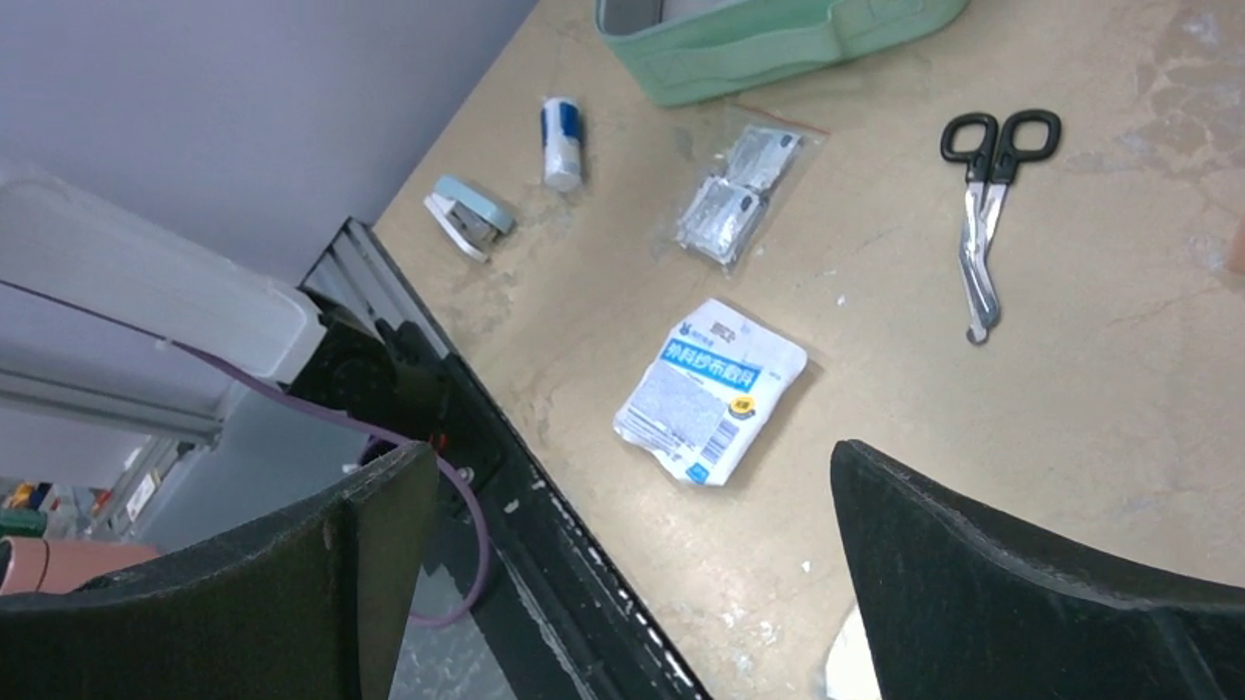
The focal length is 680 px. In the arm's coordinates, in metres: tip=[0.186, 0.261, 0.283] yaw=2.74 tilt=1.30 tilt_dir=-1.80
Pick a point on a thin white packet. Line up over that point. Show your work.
Thin white packet: pixel (693, 415)
Spot straight below the gripper: (902, 559)
Offset right in the image ≈ -0.116 m
Offset up in the image ≈ 0.096 m
Image right, in the arm's axes = (cos(yaw), sin(yaw)) = (cos(2.74), sin(2.74)) = (-0.920, 0.391)
Image up, in the arm's axes = (-sin(yaw), cos(yaw)) = (-0.391, -0.920)
Move = offset right × image right + offset up × image up = -0.116 × (-0.920, 0.391) + 0.096 × (-0.391, -0.920) = (0.069, -0.134) m
Goal = tip + move = (0.186, 0.261) + (0.069, -0.134) = (0.255, 0.127) m
Distance to move = √(0.069² + (-0.134)²) = 0.151 m
Lined up before the move (within 0.02 m)? 0.151 ≥ 0.02, so no
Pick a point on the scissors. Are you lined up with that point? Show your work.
Scissors: pixel (995, 159)
Spot straight below the gripper: (902, 559)
Offset right in the image ≈ 0.084 m
Offset up in the image ≈ 0.225 m
Image right, in the arm's axes = (cos(yaw), sin(yaw)) = (cos(2.74), sin(2.74)) = (-0.920, 0.391)
Image up, in the arm's axes = (-sin(yaw), cos(yaw)) = (-0.391, -0.920)
Move = offset right × image right + offset up × image up = 0.084 × (-0.920, 0.391) + 0.225 × (-0.391, -0.920) = (-0.165, -0.174) m
Goal = tip + move = (0.186, 0.261) + (-0.165, -0.174) = (0.021, 0.087) m
Distance to move = √((-0.165)² + (-0.174)²) = 0.240 m
Lined up (within 0.02 m)? 0.240 ≥ 0.02, so no
